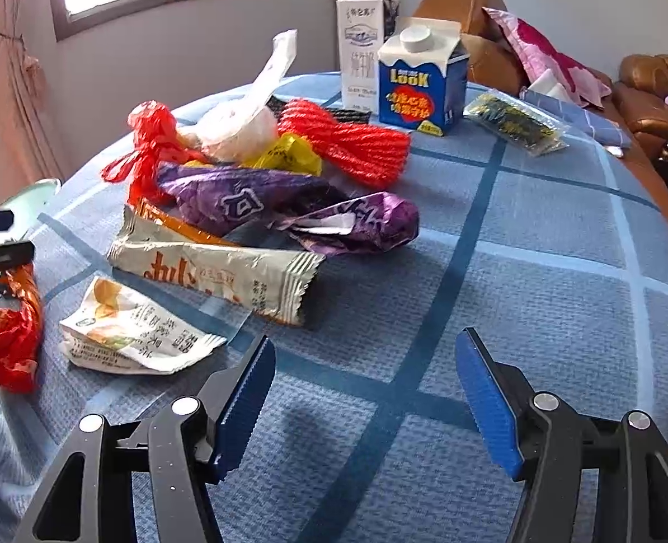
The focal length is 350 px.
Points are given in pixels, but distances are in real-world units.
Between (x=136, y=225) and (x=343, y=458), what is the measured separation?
18.2cm

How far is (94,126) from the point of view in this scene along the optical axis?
3.460ft

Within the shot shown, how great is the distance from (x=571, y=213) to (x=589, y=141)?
0.533ft

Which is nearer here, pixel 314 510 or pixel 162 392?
pixel 314 510

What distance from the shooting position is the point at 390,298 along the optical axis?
0.16m

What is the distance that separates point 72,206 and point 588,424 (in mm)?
377

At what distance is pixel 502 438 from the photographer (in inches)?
2.71

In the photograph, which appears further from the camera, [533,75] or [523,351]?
[533,75]

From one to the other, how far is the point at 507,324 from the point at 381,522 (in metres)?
0.10

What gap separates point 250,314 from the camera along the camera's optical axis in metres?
0.16

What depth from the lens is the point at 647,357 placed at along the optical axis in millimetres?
107

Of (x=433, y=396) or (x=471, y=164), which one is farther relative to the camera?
(x=471, y=164)

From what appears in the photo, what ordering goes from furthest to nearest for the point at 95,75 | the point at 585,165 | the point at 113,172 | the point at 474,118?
the point at 95,75 → the point at 474,118 → the point at 585,165 → the point at 113,172

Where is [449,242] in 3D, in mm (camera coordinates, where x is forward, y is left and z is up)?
(190, -66, 16)

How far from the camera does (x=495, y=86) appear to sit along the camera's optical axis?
3.085ft

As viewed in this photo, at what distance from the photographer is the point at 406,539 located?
8.0cm

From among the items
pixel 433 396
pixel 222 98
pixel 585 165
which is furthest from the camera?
pixel 222 98

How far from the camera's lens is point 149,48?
1.10 m

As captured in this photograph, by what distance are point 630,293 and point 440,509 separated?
0.15m

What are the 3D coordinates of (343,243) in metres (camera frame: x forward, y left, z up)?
(0.172, -0.005, 0.014)

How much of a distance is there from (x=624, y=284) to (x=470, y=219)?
105 millimetres

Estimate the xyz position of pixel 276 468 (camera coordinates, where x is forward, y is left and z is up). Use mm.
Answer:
(104, 21, -68)

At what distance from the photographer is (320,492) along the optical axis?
9.6 centimetres
